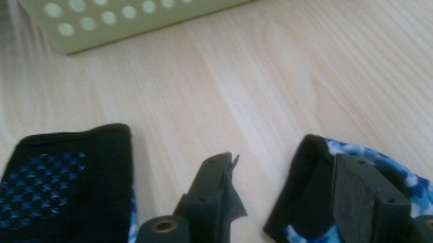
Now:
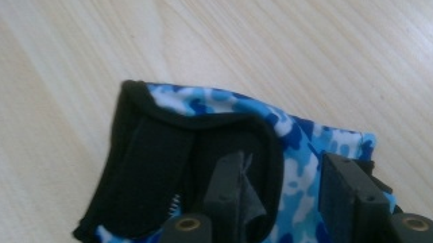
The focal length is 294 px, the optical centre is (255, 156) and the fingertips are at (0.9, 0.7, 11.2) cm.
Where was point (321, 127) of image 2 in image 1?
out of view
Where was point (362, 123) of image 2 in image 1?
out of view
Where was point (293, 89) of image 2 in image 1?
[410, 155]
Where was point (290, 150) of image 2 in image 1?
[415, 197]
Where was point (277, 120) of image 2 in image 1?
[407, 175]
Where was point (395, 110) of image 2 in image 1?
out of view
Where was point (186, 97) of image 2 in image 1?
[347, 151]
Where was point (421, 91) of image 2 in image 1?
out of view
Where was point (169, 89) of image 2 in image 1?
[337, 144]
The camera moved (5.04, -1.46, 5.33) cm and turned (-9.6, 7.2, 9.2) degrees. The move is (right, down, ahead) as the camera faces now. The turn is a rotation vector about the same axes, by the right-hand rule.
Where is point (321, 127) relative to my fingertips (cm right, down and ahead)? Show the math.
In image 1: out of view, so can't triangulate
Depth by eye ≈ 11.6 cm
Right of the camera = (x − centre x) × depth ÷ focal length = (321 − 255) × 11.6 ÷ 294 = 2.6 cm
Down from the camera = (y − centre y) × depth ÷ focal length = (127 − 156) × 11.6 ÷ 294 = -1.1 cm
From the fingertips = (right, down, depth) − fingertips = (2.6, -1.1, 11.6) − (0.9, 0.7, 11.2) = (1.7, -1.8, 0.4) cm
Between the fingers? maybe
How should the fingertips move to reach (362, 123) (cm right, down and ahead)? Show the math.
In image 1: out of view, so can't triangulate
Depth by eye ≈ 14.6 cm
Right of the camera = (x − centre x) × depth ÷ focal length = (362 − 255) × 14.6 ÷ 294 = 5.3 cm
Down from the camera = (y − centre y) × depth ÷ focal length = (123 − 156) × 14.6 ÷ 294 = -1.6 cm
From the fingertips = (right, down, depth) − fingertips = (5.3, -1.6, 14.6) − (0.9, 0.7, 11.2) = (4.4, -2.3, 3.4) cm
Between the fingers? no
